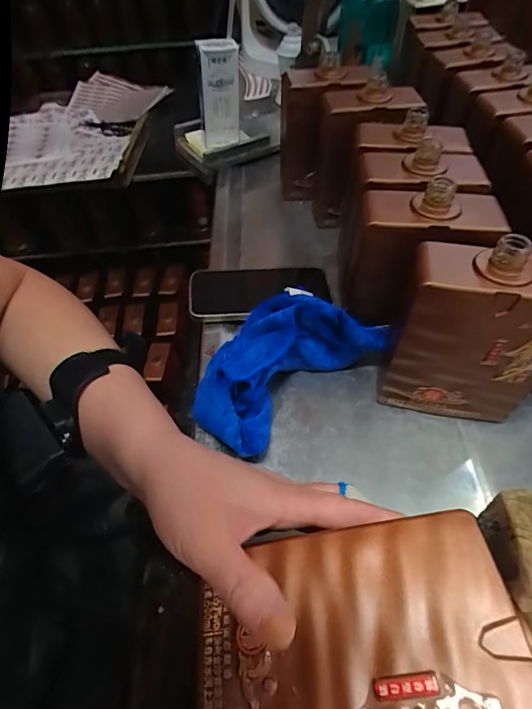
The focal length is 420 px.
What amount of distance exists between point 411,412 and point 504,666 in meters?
0.23

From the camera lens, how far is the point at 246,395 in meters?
0.35

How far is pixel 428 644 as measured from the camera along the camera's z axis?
183 mm

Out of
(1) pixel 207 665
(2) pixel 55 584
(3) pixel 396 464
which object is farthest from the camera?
(3) pixel 396 464

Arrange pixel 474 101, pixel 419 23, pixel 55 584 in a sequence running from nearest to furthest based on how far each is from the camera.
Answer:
pixel 55 584 < pixel 474 101 < pixel 419 23

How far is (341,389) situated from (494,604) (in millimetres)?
234

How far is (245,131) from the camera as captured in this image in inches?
26.49

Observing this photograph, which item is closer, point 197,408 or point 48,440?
point 48,440

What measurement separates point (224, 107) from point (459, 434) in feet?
1.70

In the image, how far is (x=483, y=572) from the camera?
0.19 metres

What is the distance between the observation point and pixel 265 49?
77.6 cm

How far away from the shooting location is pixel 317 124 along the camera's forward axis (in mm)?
491

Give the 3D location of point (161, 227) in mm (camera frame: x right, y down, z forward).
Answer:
(-267, -325, 1071)

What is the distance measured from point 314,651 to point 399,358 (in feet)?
0.70

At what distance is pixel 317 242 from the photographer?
1.771ft

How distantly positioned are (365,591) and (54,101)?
137.0 centimetres

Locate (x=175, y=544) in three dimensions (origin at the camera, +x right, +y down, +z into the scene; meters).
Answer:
(-0.046, 0.096, 0.211)

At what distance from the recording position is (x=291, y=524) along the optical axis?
23.0 centimetres

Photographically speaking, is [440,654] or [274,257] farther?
[274,257]

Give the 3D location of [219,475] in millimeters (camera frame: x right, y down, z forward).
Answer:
(-26, 66, 229)

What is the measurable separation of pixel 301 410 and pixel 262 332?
82 mm

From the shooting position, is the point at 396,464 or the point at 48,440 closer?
the point at 48,440

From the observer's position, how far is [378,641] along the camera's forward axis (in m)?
0.19
